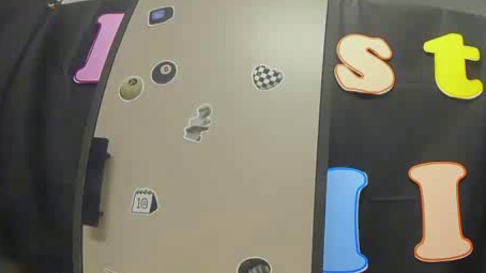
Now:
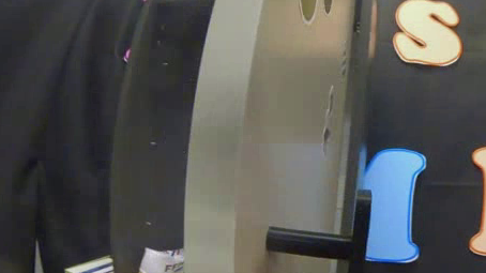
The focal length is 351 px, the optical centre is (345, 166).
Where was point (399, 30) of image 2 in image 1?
[340, 62]
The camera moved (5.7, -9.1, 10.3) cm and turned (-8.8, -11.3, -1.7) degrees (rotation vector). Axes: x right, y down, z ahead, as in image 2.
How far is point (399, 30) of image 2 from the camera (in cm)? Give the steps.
Same point in image 1: (340, 62)
Lens distortion: too large to triangulate
Depth ~ 85.0 cm
